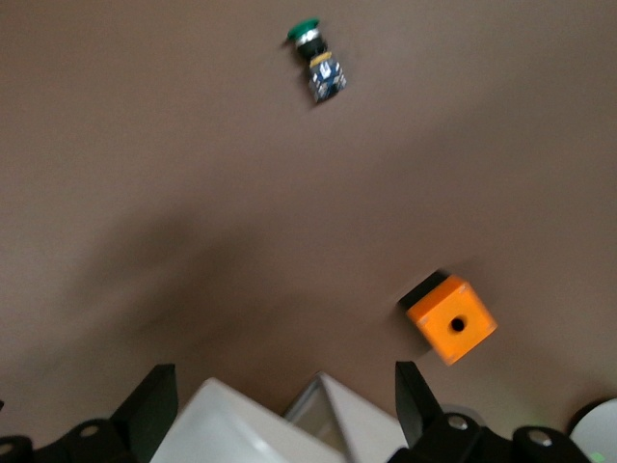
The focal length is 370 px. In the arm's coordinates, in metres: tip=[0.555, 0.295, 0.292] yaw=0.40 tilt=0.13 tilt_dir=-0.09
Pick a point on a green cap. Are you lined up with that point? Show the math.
Green cap: pixel (309, 24)
Spot straight below the gripper: (271, 239)
Offset right in the image ≈ 0.047 m
Offset up in the image ≈ 0.234 m
Image right, in the arm's axes = (cos(yaw), sin(yaw)) = (cos(0.40), sin(0.40)) = (0.921, 0.389)
Image up, in the arm's axes = (-sin(yaw), cos(yaw)) = (-0.389, 0.921)
Move = offset right · image right + offset up · image up = 0.047 · (0.921, 0.389) + 0.234 · (-0.389, 0.921) = (-0.048, 0.234) m
Goal = tip + move = (0.555, 0.295) + (-0.048, 0.234) = (0.507, 0.529) m
Distance to move = √((-0.048)² + 0.234²) = 0.239 m
Lined up (within 0.02 m)? 0.239 ≥ 0.02, so no
